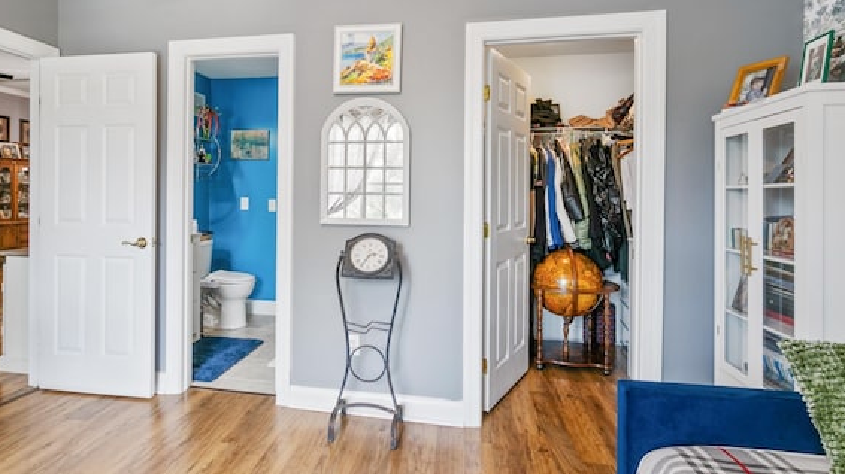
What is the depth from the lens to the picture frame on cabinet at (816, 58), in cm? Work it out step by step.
Edges: (828, 30), (818, 83)
True span across the line of sight ≈ 20.3 cm
Span in pixels = √((828 − 818)² + (83 − 30)²) = 54 px
Focal length ≈ 520 px
Depth = focal length × true span ÷ span in pixels = 520 × 20.3 ÷ 54 = 195.5 cm
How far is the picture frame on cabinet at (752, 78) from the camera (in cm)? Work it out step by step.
Edges: (725, 106), (788, 57)
True span across the line of sight ≈ 34.4 cm
Span in pixels = √((788 − 725)² + (106 − 57)²) = 80 px
Depth = focal length × true span ÷ span in pixels = 520 × 34.4 ÷ 80 = 223.6 cm
